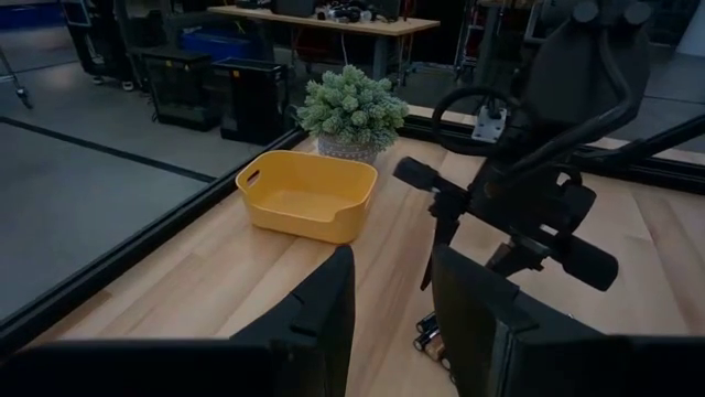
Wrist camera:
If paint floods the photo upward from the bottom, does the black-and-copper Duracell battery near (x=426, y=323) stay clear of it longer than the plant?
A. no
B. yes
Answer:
A
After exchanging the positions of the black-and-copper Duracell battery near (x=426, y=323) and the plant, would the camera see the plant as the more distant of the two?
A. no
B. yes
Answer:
A
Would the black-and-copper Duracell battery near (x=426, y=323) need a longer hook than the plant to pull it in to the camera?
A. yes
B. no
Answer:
B
